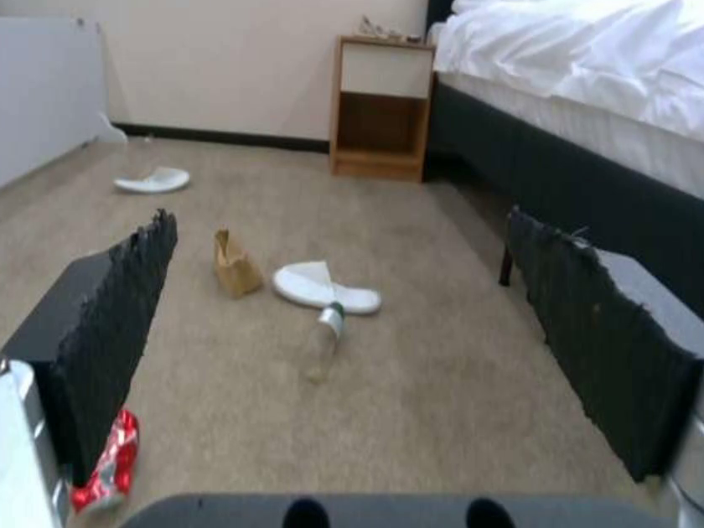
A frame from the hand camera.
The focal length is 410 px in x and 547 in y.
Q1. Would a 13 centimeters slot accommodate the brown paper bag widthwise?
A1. Yes.

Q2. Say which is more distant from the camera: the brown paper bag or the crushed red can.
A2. The brown paper bag.

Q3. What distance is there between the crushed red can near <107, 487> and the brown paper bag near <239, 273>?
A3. 47.4 centimeters.

